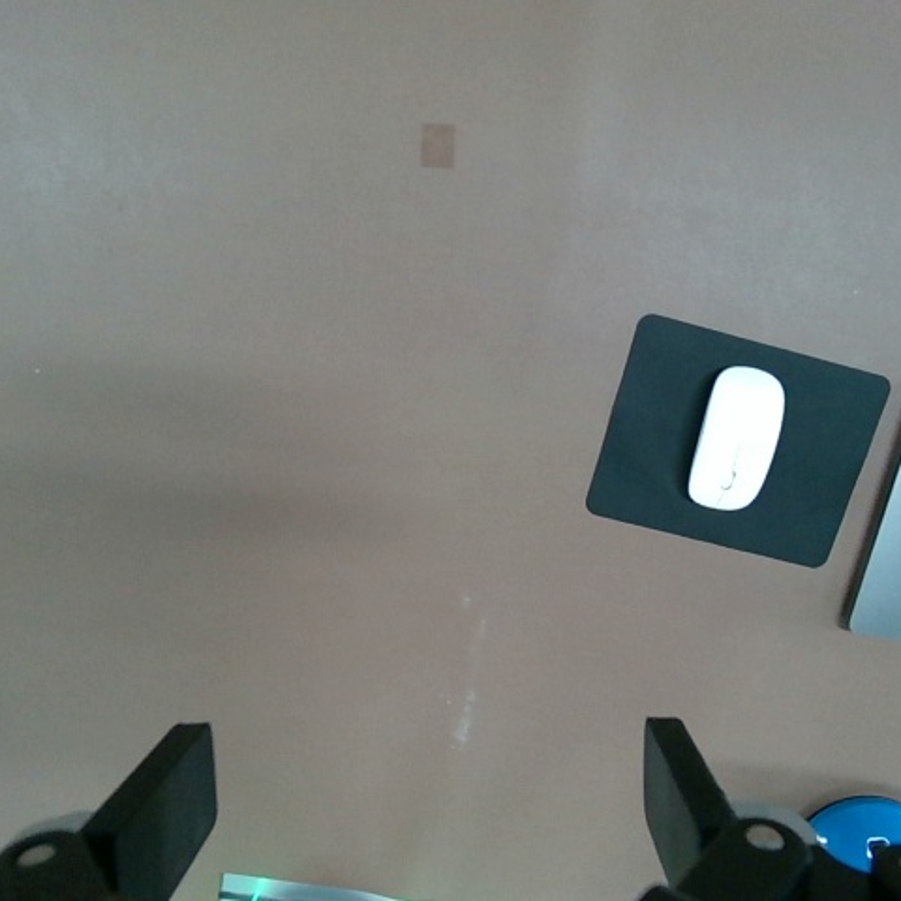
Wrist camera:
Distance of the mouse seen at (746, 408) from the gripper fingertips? The mouse seen at (746, 408) sits 0.449 metres from the gripper's fingertips.
